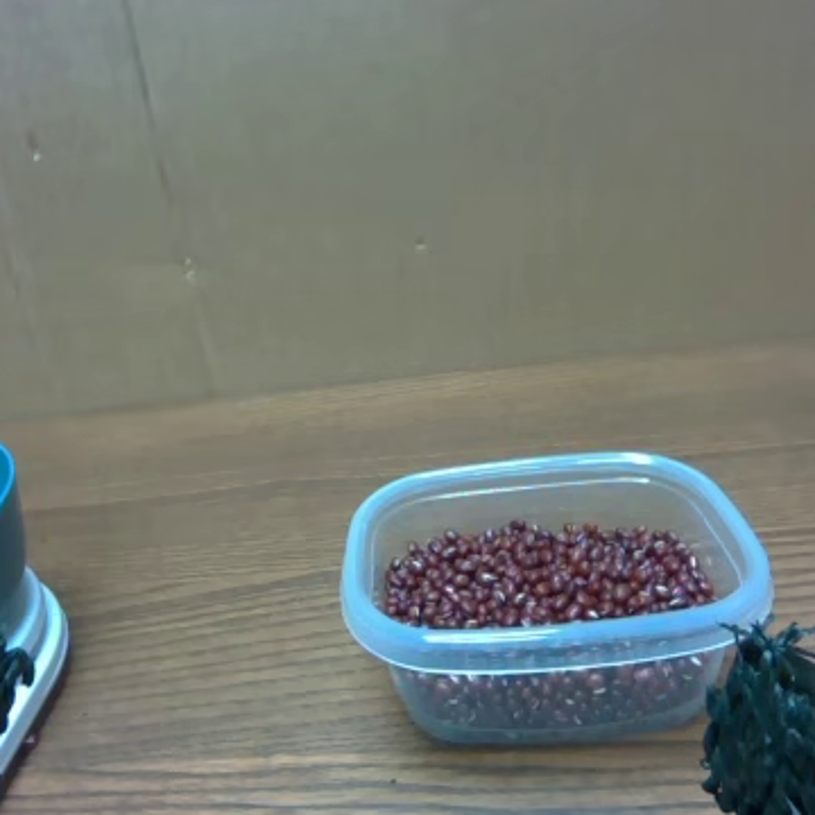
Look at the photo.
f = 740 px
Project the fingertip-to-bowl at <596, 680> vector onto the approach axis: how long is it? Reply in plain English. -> Estimated 12.0 cm.
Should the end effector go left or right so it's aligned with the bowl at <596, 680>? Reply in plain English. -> Confirmed: right.
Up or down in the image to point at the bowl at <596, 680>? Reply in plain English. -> It has to go down to point at the bowl at <596, 680>.
